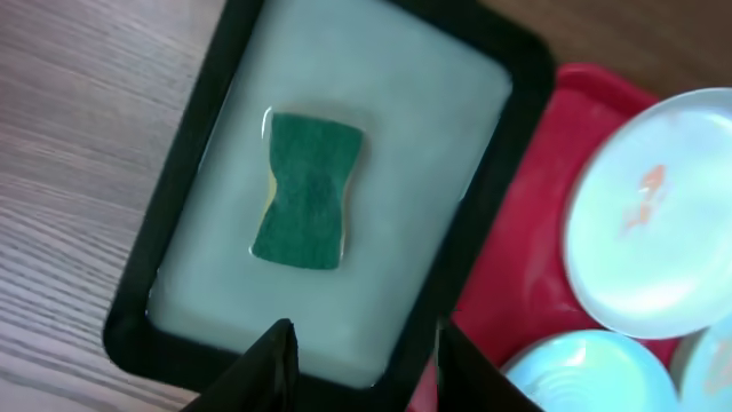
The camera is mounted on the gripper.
aim check on the green sponge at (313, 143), tolerance 4.3 centimetres Yes
Give the distance from the end effector fingertips to the white plate at (649, 218). [centimetres] Round it. 29 centimetres
How should I move, left or right, to get my gripper in line with the red tray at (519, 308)? Right
